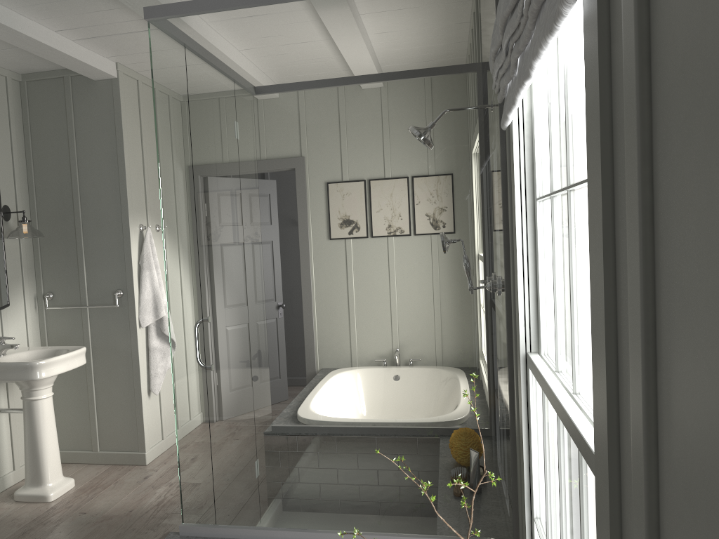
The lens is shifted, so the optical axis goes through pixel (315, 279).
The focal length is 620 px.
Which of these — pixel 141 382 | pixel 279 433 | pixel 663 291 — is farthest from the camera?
pixel 141 382

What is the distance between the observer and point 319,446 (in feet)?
7.10

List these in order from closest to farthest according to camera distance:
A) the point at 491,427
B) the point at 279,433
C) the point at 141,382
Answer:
the point at 491,427 → the point at 279,433 → the point at 141,382

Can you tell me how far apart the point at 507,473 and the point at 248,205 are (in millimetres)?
1246

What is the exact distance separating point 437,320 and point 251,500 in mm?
932

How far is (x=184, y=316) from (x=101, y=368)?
2454mm

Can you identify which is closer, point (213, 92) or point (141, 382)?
point (213, 92)

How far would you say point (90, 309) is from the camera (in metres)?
4.38

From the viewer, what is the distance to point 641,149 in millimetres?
607

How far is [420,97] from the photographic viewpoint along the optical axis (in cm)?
201

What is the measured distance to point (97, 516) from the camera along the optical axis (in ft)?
11.7

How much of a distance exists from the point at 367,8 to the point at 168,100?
2.46 ft

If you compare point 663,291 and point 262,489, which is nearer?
point 663,291

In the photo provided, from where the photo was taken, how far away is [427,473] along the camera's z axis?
2091 millimetres

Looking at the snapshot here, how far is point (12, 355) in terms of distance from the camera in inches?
157

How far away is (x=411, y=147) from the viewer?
2.03m

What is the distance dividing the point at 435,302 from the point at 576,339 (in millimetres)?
815

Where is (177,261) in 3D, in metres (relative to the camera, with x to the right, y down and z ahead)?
(-0.49, -0.06, 2.22)

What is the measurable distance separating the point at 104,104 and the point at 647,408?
425 cm

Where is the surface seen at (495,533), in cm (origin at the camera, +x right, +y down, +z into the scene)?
(59, 84, 206)

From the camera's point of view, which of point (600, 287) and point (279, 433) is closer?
point (600, 287)

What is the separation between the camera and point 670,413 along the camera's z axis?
23.0 inches

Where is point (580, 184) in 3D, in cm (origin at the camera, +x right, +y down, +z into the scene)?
(48, -17, 112)
